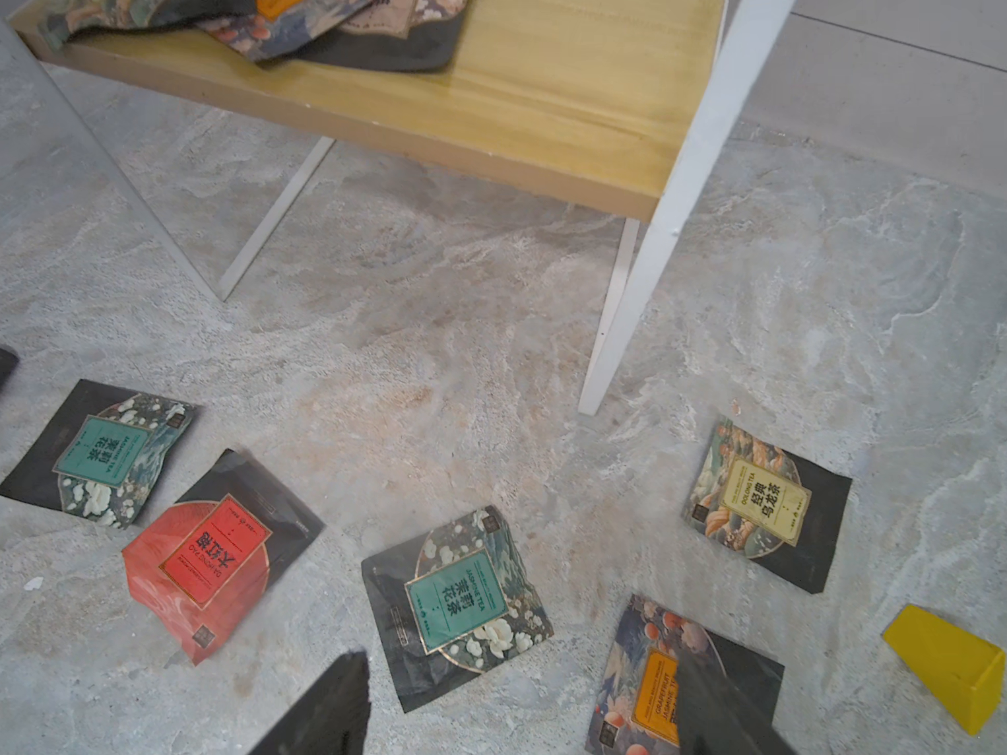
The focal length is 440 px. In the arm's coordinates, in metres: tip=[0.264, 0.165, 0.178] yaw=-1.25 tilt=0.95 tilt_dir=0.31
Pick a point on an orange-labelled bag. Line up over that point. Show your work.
Orange-labelled bag: pixel (652, 693)
Spot straight below the gripper: (514, 672)
Offset right in the image ≈ 0.075 m
Offset up in the image ≈ -0.009 m
Image right, in the arm's axes = (cos(yaw), sin(yaw)) = (cos(-1.25), sin(-1.25)) = (0.315, -0.949)
Image up, in the arm's axes = (-sin(yaw), cos(yaw)) = (0.949, 0.315)
Move = offset right × image right + offset up × image up = 0.075 × (0.315, -0.949) + (-0.009) × (0.949, 0.315) = (0.015, -0.074) m
Goal = tip + move = (0.264, 0.165) + (0.015, -0.074) = (0.279, 0.091) m
Distance to move = √(0.015² + (-0.074)²) = 0.076 m
Lined up before moving (within 0.02 m)? 0.076 ≥ 0.02, so no
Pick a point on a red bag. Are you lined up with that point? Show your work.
Red bag: pixel (214, 556)
Spot straight below the gripper: (514, 672)
Offset right in the image ≈ -0.178 m
Offset up in the image ≈ 0.054 m
Image right, in the arm's axes = (cos(yaw), sin(yaw)) = (cos(-1.25), sin(-1.25)) = (0.315, -0.949)
Image up, in the arm's axes = (-sin(yaw), cos(yaw)) = (0.949, 0.315)
Move = offset right × image right + offset up × image up = -0.178 × (0.315, -0.949) + 0.054 × (0.949, 0.315) = (-0.005, 0.186) m
Goal = tip + move = (0.264, 0.165) + (-0.005, 0.186) = (0.259, 0.351) m
Distance to move = √((-0.005)² + 0.186²) = 0.186 m
Lined up (within 0.02 m)? 0.186 ≥ 0.02, so no
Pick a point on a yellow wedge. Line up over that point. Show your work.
Yellow wedge: pixel (948, 664)
Spot straight below the gripper: (514, 672)
Offset right in the image ≈ 0.231 m
Offset up in the image ≈ 0.006 m
Image right, in the arm's axes = (cos(yaw), sin(yaw)) = (cos(-1.25), sin(-1.25)) = (0.315, -0.949)
Image up, in the arm's axes = (-sin(yaw), cos(yaw)) = (0.949, 0.315)
Move = offset right × image right + offset up × image up = 0.231 × (0.315, -0.949) + 0.006 × (0.949, 0.315) = (0.078, -0.217) m
Goal = tip + move = (0.264, 0.165) + (0.078, -0.217) = (0.342, -0.052) m
Distance to move = √(0.078² + (-0.217)²) = 0.231 m
Lined up before moving (within 0.02 m)? 0.231 ≥ 0.02, so no
